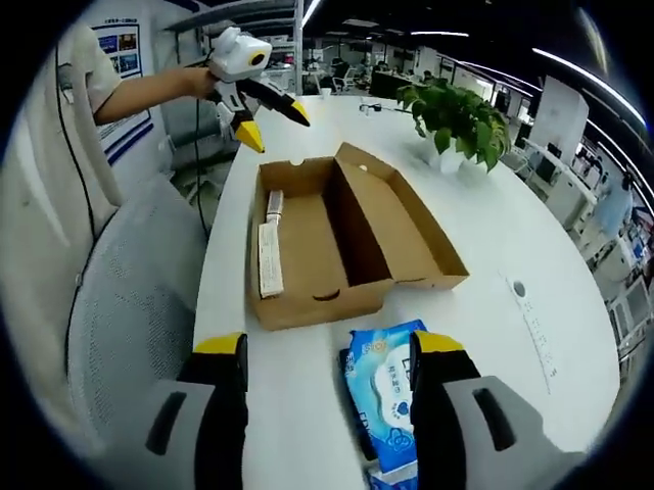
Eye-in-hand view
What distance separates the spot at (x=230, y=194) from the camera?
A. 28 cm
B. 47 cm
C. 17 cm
B. 47 cm

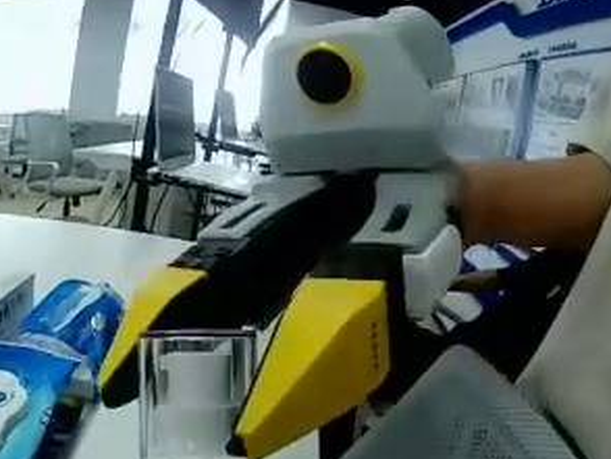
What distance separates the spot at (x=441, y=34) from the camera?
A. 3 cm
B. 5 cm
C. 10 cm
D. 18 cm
D. 18 cm

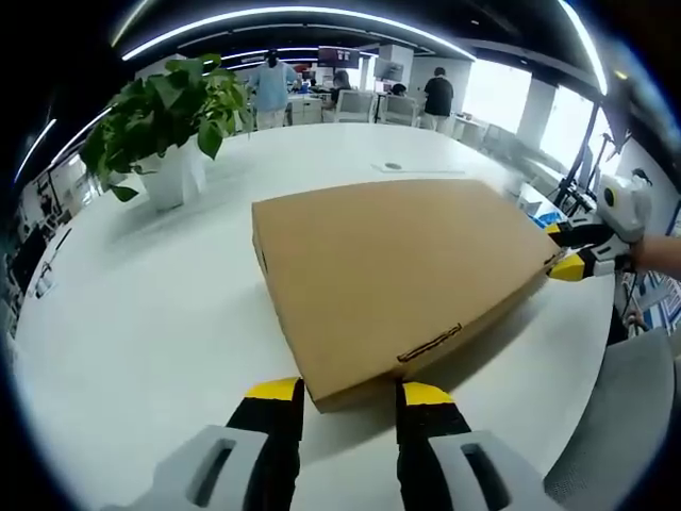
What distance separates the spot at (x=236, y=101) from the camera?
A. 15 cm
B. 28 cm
B. 28 cm

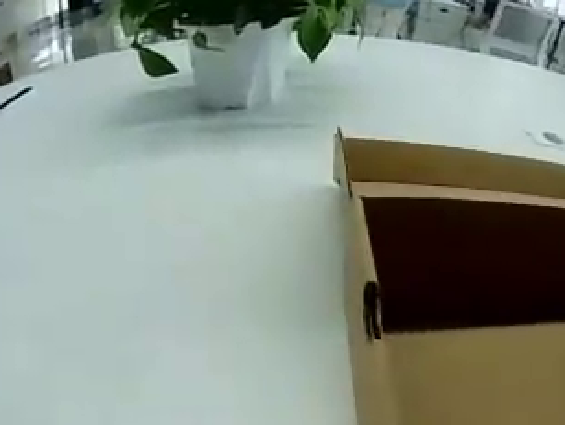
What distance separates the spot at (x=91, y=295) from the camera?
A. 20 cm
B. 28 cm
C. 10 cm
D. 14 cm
B. 28 cm

